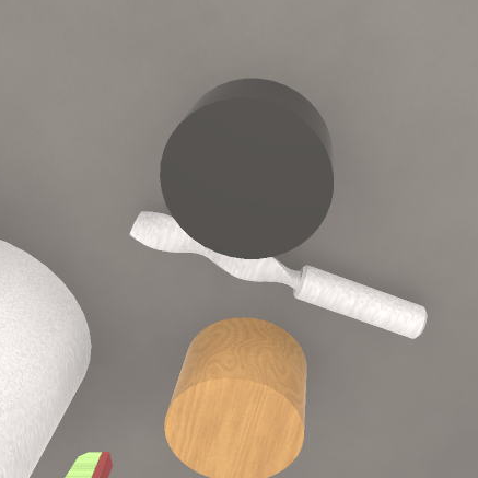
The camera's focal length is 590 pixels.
How much lateral travel brings the tool tip in line with the drill bit?

left: 0.005 metres

How far sideways must you move the gripper to be aligned with the cap?

left: 0.019 metres

How far must the arm move sideways so the gripper is aligned with the cylinder?
A: left: 0.025 metres B: right: 0.025 metres

A

How much do the fingers need to go left or right to get in line with the point at <136, 445>?
A: left: 0.075 metres B: right: 0.075 metres

A

By how much should the gripper move forward to bring its tips level with the cylinder?
A: 0.071 metres B: 0.020 metres C: 0.038 metres D: 0.010 metres

C

